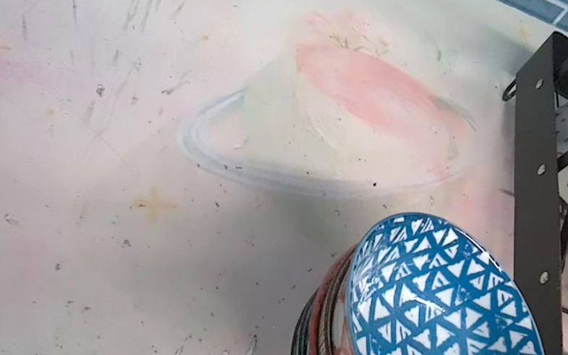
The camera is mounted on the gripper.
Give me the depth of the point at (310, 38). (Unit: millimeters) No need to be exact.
458 mm

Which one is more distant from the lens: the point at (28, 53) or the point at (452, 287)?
The point at (28, 53)

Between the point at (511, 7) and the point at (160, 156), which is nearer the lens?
The point at (160, 156)

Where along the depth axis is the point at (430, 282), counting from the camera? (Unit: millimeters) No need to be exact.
254 mm

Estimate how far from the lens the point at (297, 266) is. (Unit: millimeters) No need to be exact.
341 mm

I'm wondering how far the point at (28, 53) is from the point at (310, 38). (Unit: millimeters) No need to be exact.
210 mm

